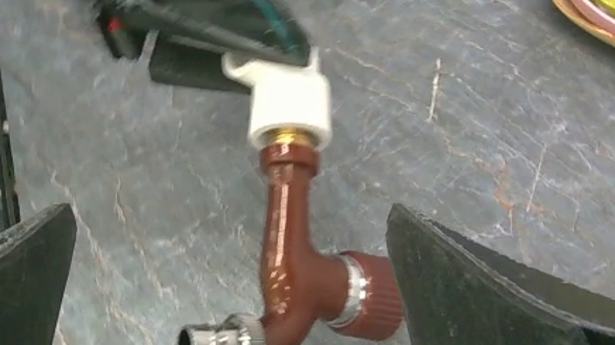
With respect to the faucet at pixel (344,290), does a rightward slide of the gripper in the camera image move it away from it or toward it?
Toward it.
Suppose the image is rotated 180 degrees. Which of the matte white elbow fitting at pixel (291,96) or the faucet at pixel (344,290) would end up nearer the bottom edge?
The matte white elbow fitting.
